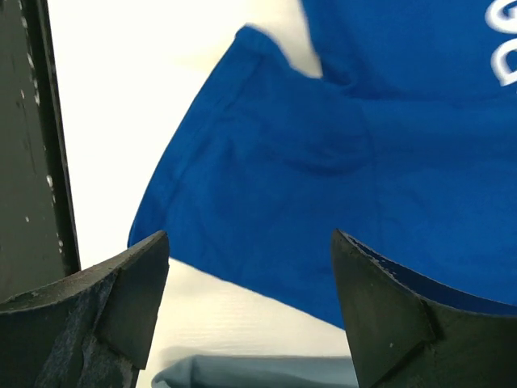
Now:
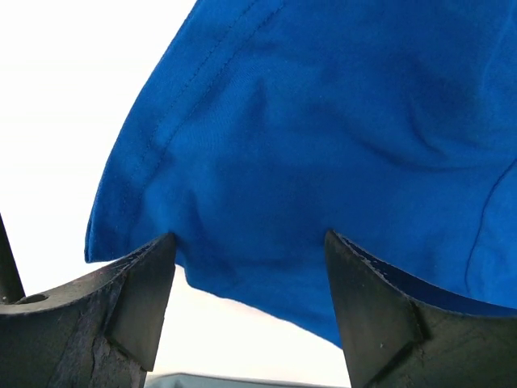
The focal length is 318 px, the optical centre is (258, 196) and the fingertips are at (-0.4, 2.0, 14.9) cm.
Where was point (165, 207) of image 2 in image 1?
[179, 219]
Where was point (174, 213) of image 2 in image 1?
[186, 222]
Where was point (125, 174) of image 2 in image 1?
[155, 197]
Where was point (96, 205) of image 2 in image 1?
[138, 218]
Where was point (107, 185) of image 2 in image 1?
[144, 204]
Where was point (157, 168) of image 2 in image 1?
[174, 192]
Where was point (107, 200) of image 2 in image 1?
[144, 214]
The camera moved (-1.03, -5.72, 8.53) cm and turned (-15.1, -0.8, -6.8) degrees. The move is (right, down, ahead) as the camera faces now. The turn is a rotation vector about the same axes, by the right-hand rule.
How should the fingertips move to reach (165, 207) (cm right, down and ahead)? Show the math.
Same point in image 1: (179, 219)
Lens distortion: small
Corrected for the turn = (179, 219) rotated by (15.1, 0.8, 6.8) degrees = (185, 125)
Disparity in y = 125 - 207 = -82 px
Pixels from centre = 125 - 196 = -71 px
Depth = (focal length · move down - pixels from centre · move ahead) / disparity = (318 · (-5.72) - (-71) · 8.53) / (-82) = (-1818.96 - (-605.63)) / (-82) = -1213.33 / (-82) = 14.8 cm
Right of the camera = (x - centre x) · depth / focal length = (165 - 258) · 14.8 / 318 = -4.3 cm
Down from the camera = (y - centre y) · depth / focal length = (207 - 196) · 14.8 / 318 = 0.5 cm
From the fingertips = (right, down, depth) - fingertips = (-4.3, 0.5, 14.8) - (-0.4, 2.0, 14.9) = (-3.9, -1.5, -0.1) cm
Between the fingers? maybe
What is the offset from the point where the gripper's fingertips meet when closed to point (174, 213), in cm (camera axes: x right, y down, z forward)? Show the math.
Same point in image 1: (186, 222)
Lens distortion: small
Corrected for the turn = (186, 222) rotated by (15.1, 0.8, 6.8) degrees = (192, 129)
Disparity in y = 129 - 213 = -84 px
Pixels from centre = 129 - 196 = -67 px
Depth = (focal length · move down - pixels from centre · move ahead) / disparity = (318 · (-5.72) - (-67) · 8.53) / (-84) = (-1818.96 - (-571.51)) / (-84) = -1247.45 / (-84) = 14.9 cm
Right of the camera = (x - centre x) · depth / focal length = (174 - 258) · 14.9 / 318 = -3.9 cm
Down from the camera = (y - centre y) · depth / focal length = (213 - 196) · 14.9 / 318 = 0.8 cm
From the fingertips = (right, down, depth) - fingertips = (-3.9, 0.8, 14.9) - (-0.4, 2.0, 14.9) = (-3.5, -1.2, 0.0) cm
Between the fingers? maybe
